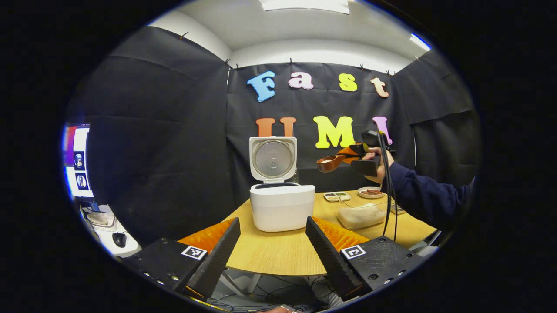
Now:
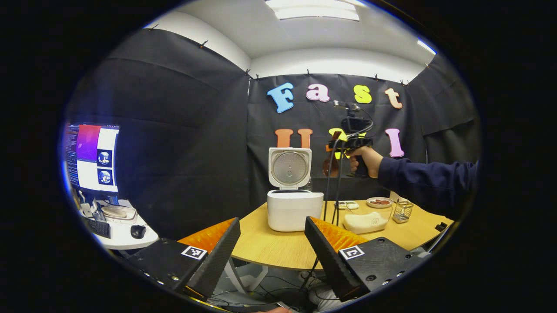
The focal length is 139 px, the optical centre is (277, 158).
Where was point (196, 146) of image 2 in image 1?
[172, 141]
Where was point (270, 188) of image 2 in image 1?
[253, 182]
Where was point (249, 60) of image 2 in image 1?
[230, 51]
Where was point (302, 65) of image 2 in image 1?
[285, 55]
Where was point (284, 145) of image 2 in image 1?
[266, 135]
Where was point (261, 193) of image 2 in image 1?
[244, 188]
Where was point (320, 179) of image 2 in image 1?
[306, 169]
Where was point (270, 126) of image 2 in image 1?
[250, 116]
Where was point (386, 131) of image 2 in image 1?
[373, 119]
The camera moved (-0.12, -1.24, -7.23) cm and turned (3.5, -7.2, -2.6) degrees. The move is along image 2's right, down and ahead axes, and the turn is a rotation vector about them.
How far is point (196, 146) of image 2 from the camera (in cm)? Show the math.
In image 1: (172, 141)
Lens distortion: too large to triangulate
Depth by eye ≈ 79.7 cm
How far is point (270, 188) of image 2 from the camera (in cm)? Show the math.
In image 1: (253, 182)
Lens distortion: small
With the camera's turn undone = (253, 182) rotated by (-3.5, 7.2, 2.6) degrees = (269, 190)
Disparity in y = 190 − 188 = 2 px, too small to triangulate
Depth by eye ≈ 116.7 cm
